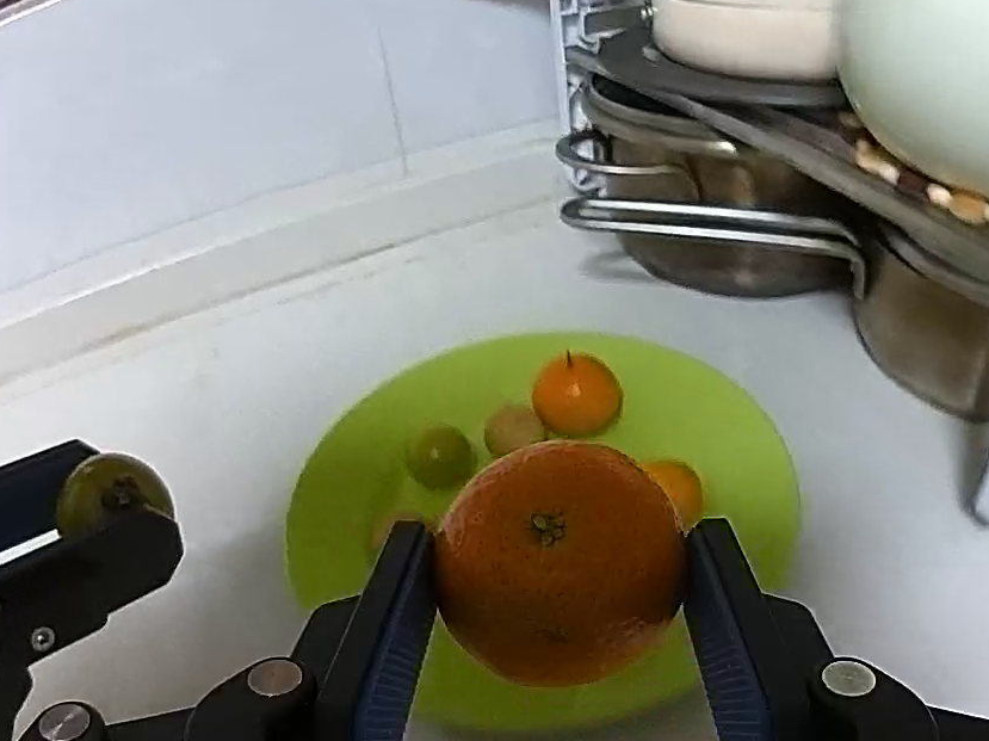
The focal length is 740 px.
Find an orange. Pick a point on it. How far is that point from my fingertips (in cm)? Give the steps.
Where the fingertips would meet: at (565, 542), depth ≈ 12.9 cm
Orange: at (558, 550), depth ≈ 10.5 cm
Ahead = object depth - fingertip depth = 10.5 - 12.9 = -2.4 cm
Right of the fingertips ≈ -0.1 cm
Down from the fingertips ≈ -0.6 cm
Total distance = √(ahead² + right² + down²) = √((-2.4)² + (-0.1)² + (-0.6)²) = 2.5 cm
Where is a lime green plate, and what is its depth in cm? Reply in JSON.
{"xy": [684, 411], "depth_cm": 35.0}
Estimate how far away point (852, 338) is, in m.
0.407
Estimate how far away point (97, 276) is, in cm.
45.6
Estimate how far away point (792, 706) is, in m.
0.072
